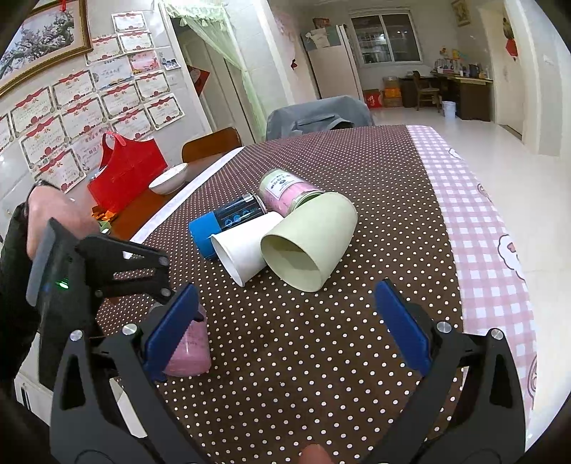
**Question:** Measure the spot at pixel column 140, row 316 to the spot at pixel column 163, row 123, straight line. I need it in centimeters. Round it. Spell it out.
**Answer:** One hundred thirty-three centimetres.

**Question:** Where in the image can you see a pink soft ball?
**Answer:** Not visible.

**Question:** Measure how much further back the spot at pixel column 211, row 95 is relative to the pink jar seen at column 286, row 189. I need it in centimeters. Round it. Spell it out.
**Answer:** One hundred seventy-eight centimetres.

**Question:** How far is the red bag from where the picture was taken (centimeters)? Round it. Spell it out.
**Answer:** Seventy-eight centimetres.

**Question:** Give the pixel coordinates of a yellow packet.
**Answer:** Can't see any yellow packet.

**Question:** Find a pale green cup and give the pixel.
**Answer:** column 311, row 241

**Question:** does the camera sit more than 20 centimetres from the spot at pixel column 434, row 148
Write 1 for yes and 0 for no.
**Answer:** 1

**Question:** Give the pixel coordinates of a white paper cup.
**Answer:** column 243, row 246

